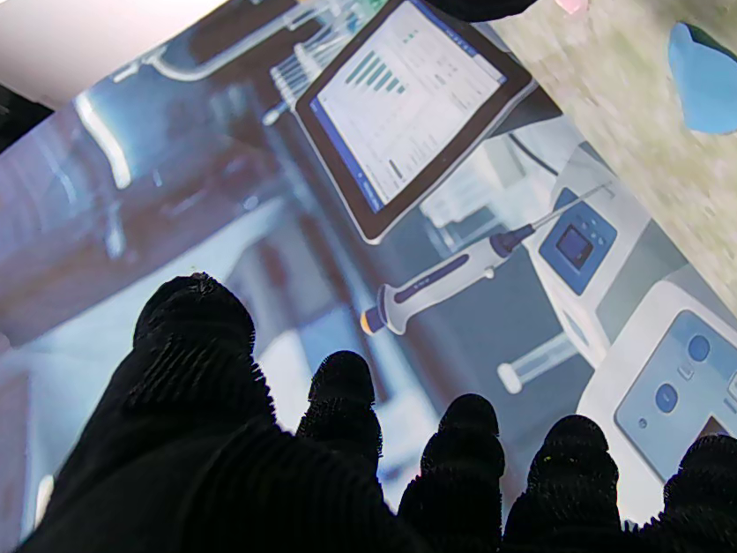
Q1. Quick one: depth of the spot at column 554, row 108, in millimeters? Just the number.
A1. 729

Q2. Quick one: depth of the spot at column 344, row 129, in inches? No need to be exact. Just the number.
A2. 35

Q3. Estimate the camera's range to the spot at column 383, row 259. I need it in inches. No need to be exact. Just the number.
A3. 30

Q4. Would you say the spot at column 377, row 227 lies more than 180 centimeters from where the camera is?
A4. no

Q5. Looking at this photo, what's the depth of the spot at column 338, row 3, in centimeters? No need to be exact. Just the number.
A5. 102

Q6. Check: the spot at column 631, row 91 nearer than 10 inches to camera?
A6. no

